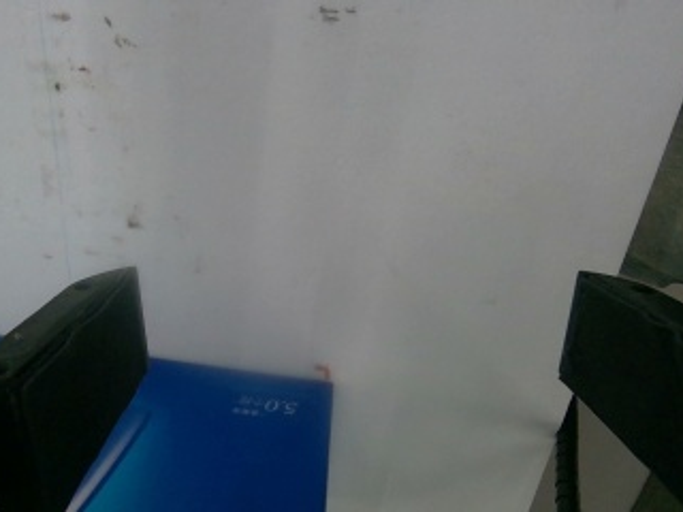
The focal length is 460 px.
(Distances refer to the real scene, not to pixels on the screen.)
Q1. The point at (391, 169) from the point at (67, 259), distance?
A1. Estimated: 18.6 cm.

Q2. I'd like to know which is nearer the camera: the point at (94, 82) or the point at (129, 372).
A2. That would be the point at (129, 372).

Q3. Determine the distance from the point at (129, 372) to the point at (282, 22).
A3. About 17.6 cm, straight-line.

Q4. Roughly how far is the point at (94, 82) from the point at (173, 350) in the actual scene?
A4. I get 15.3 cm.

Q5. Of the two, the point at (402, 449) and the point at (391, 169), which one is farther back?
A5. Farther: the point at (402, 449)

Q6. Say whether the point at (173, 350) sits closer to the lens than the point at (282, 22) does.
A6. no

